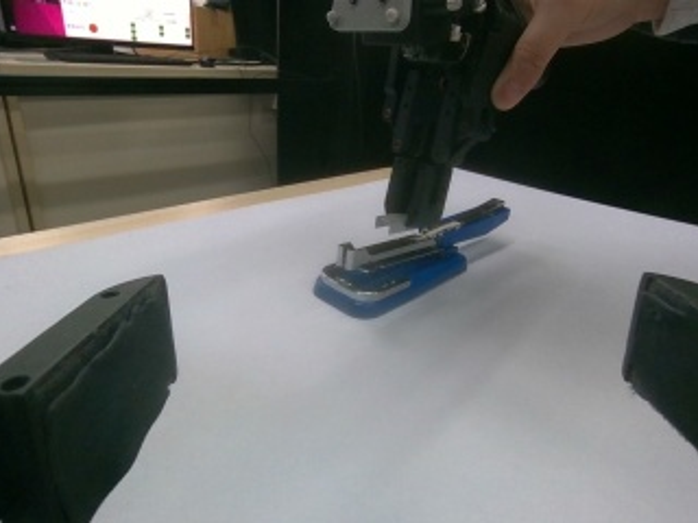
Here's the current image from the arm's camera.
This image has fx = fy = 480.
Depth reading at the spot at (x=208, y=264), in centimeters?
Close to 37.0 cm.
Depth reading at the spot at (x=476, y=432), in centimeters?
Close to 22.7 cm.
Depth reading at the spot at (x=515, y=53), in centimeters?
Close to 25.1 cm.
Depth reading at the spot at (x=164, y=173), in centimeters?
Close to 162.0 cm.
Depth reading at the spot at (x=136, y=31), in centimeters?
Close to 163.0 cm.
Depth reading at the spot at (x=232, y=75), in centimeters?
Close to 158.1 cm.
